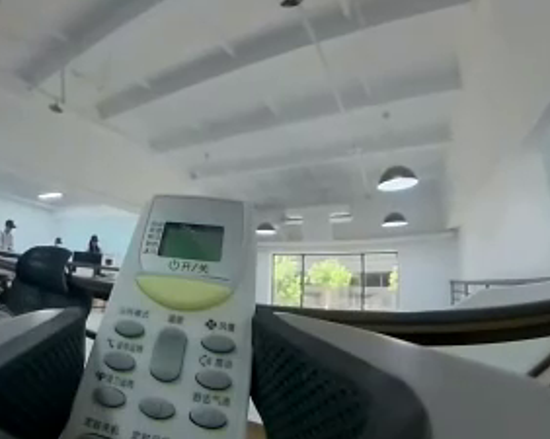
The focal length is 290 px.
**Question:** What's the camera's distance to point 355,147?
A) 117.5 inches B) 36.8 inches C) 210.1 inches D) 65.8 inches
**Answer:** C

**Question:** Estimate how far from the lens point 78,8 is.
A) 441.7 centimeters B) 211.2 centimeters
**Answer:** B

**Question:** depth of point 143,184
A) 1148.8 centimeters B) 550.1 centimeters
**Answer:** B

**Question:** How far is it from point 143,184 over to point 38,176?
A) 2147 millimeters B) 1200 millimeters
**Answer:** A

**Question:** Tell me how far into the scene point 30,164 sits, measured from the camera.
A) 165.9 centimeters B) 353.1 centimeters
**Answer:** B

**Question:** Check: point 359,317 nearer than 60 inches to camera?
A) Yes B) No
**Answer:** A

